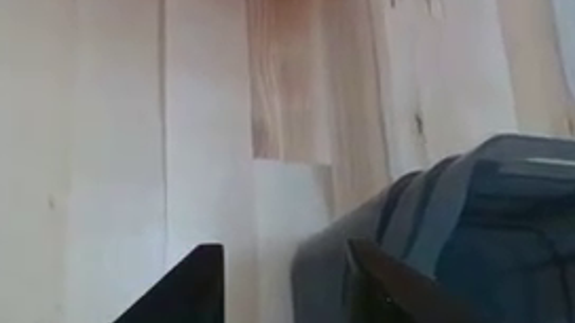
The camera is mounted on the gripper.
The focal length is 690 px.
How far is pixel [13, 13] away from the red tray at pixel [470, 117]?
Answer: not in the image
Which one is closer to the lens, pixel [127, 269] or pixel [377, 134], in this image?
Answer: pixel [127, 269]
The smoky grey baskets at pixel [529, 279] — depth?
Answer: approx. 0.343 m
